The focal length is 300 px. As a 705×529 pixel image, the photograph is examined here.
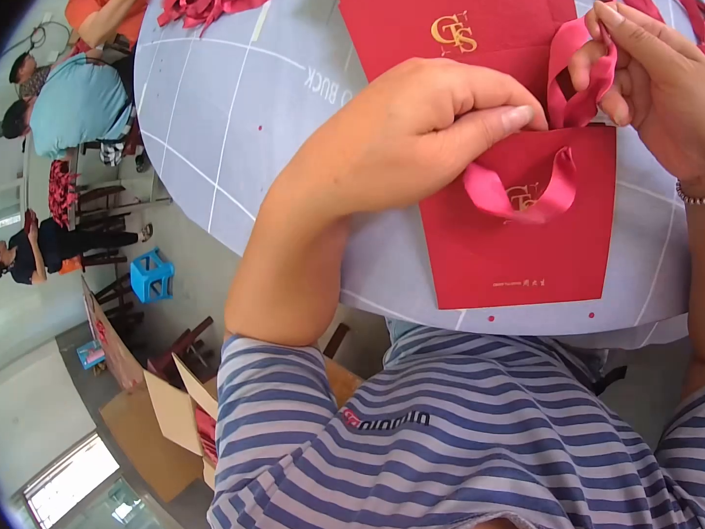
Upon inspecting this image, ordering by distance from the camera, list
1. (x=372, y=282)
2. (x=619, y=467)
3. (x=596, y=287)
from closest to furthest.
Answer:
(x=619, y=467), (x=596, y=287), (x=372, y=282)

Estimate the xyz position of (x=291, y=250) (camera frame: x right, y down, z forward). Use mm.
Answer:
(-37, -9, 181)

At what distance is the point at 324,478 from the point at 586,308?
0.24 meters

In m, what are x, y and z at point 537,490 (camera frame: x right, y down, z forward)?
(0.108, 0.145, 0.122)

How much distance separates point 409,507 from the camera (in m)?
0.14

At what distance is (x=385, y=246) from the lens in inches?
9.98

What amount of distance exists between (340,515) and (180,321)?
2389 mm

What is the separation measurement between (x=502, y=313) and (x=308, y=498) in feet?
0.66

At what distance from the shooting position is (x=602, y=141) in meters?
0.12

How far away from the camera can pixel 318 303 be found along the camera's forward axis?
0.24 metres

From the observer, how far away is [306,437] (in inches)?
7.28

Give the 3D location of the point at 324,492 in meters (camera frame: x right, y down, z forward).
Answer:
(-0.025, 0.138, 0.146)

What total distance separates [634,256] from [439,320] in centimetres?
18.0

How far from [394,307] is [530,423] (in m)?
0.15

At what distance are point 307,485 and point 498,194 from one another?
0.21 m

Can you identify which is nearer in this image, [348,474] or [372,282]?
[348,474]

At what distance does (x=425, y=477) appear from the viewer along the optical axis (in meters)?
0.16

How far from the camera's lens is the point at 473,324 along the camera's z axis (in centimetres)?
23.4

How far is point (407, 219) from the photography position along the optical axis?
23.7cm

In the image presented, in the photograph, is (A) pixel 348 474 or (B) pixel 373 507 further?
(A) pixel 348 474

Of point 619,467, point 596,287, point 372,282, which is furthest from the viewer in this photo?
point 372,282

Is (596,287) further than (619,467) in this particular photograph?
Yes

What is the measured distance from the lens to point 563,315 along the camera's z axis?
197mm
